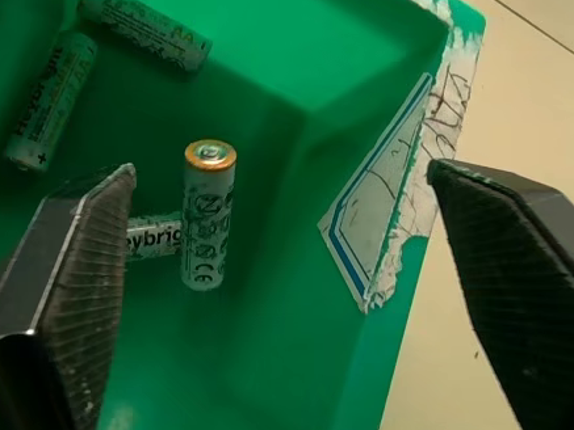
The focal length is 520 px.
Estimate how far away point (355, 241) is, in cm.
13.8
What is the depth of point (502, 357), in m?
0.075
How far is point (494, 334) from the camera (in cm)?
7.7
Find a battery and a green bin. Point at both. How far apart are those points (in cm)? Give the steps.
Battery: at (107, 7), depth ≈ 18.8 cm
Green bin: at (317, 30), depth ≈ 17.1 cm
Gap in the image plane ≈ 7.4 cm
Depth gap = 18.8 - 17.1 = 1.7 cm
Distance = √(gap in the image plane² + depth gap²) = √(7.4² + 1.7²) = 7.6 cm
